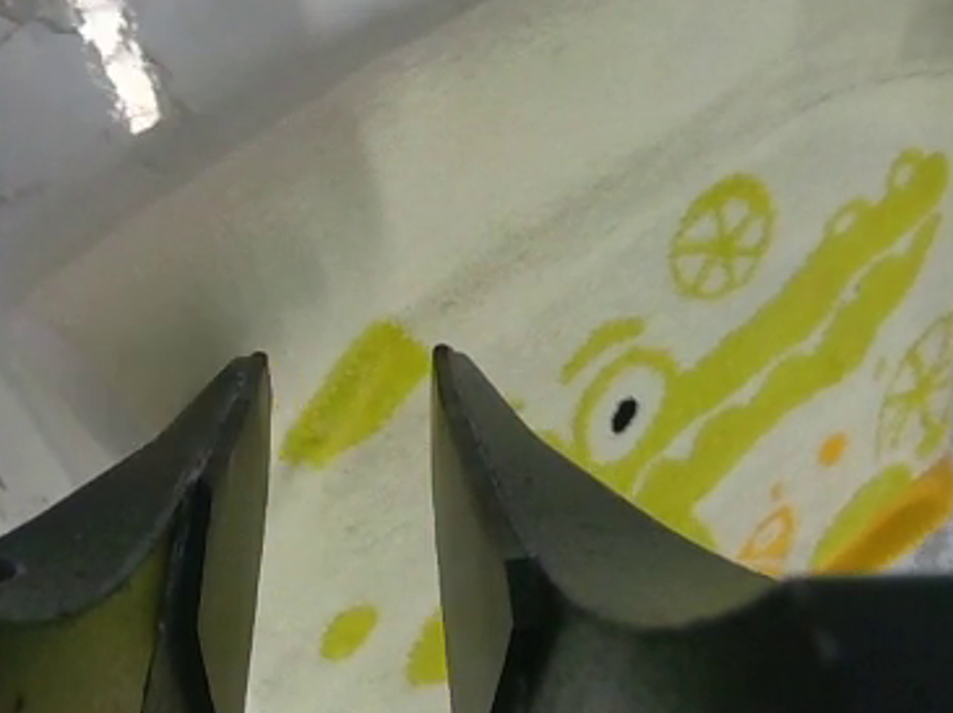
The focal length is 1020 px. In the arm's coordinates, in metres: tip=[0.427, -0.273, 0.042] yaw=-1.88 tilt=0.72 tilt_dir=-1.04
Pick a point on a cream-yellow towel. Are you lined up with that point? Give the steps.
Cream-yellow towel: pixel (673, 183)
Where the gripper would land if lowered vertically: (255, 300)
Error right in the picture ≈ 0.098 m
Error up in the picture ≈ 0.005 m
Picture right, in the arm's axes = (cos(yaw), sin(yaw)) = (cos(-1.88), sin(-1.88)) = (-0.304, -0.953)
Picture up, in the arm's axes = (-sin(yaw), cos(yaw)) = (0.953, -0.304)
Move = error right * picture right + error up * picture up = 0.098 * (-0.304, -0.953) + 0.005 * (0.953, -0.304) = (-0.025, -0.095) m
Goal = tip + move = (0.427, -0.273) + (-0.025, -0.095) = (0.402, -0.368) m
Distance to move = sqrt((-0.025)^2 + (-0.095)^2) = 0.098 m
Lined up (within 0.02 m)? 0.098 >= 0.02, so no
